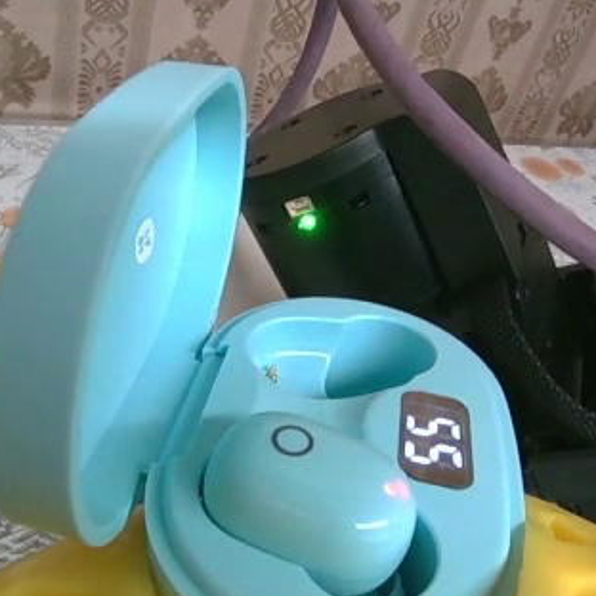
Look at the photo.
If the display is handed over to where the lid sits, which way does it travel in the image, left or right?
left

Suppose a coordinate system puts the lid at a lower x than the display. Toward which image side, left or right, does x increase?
right

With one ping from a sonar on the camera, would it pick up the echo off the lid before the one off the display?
yes

